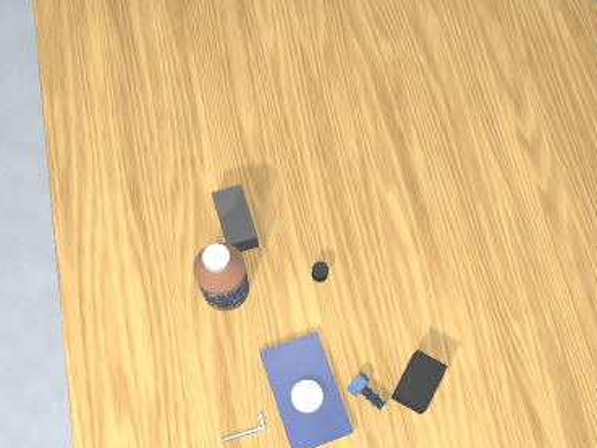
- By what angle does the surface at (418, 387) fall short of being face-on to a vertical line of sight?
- About 0 deg
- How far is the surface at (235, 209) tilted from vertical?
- About 90 deg
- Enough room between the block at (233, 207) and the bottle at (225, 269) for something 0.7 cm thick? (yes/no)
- Yes
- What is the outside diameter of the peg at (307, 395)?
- About 3.8 cm
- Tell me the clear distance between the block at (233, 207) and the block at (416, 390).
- About 23.9 cm
